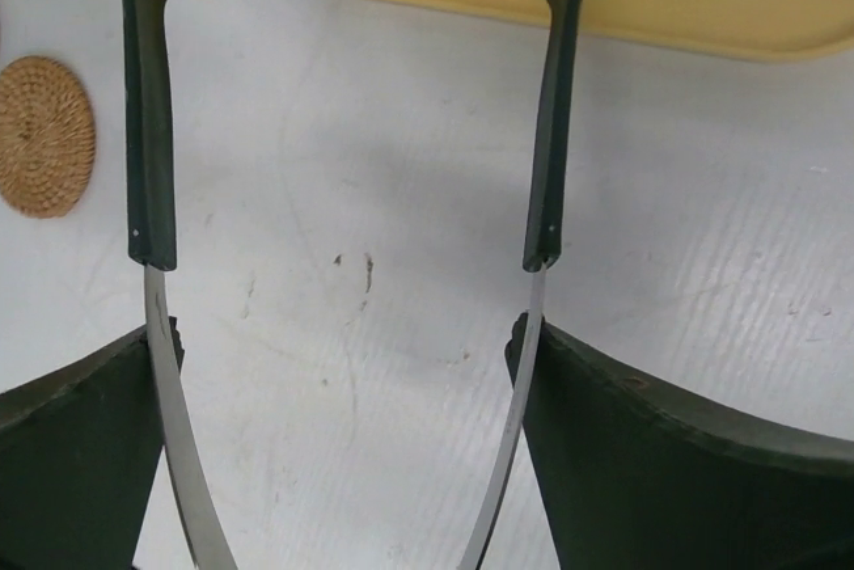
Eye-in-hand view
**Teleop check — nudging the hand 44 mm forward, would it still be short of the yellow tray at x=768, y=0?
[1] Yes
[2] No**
[1]

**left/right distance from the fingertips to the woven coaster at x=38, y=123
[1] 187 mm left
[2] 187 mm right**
[1]

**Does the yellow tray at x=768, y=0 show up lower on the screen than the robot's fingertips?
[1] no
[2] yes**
[1]

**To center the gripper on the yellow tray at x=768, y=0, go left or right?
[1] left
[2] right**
[2]

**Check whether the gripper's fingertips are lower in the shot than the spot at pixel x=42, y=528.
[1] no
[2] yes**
[1]

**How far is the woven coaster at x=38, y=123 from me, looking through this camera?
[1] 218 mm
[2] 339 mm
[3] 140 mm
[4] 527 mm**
[2]

